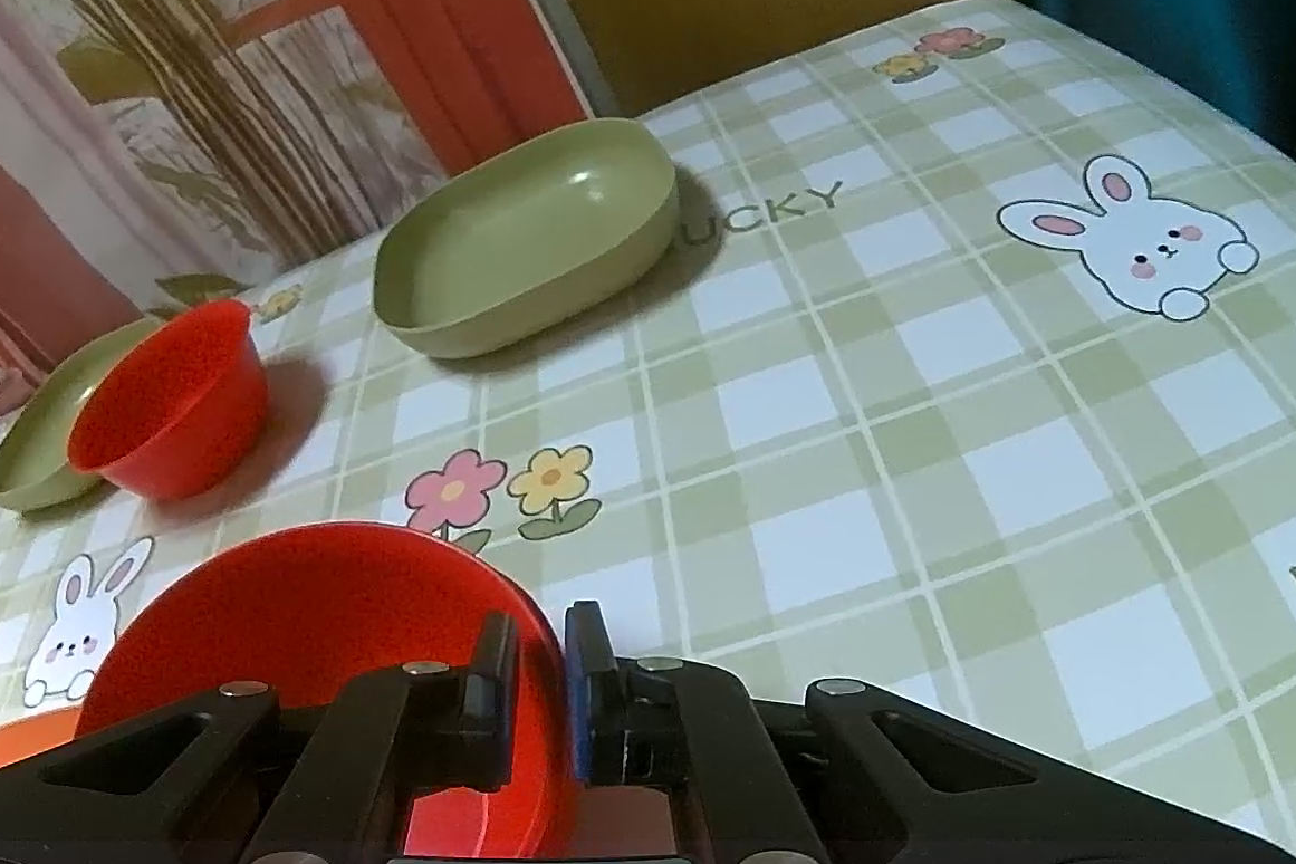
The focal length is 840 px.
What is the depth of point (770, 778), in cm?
7.0
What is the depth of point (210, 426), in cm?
36.1
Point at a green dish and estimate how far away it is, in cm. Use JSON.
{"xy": [572, 214], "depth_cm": 40.0}
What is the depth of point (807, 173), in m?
0.36
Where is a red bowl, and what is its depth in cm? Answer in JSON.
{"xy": [205, 401], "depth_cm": 35.0}
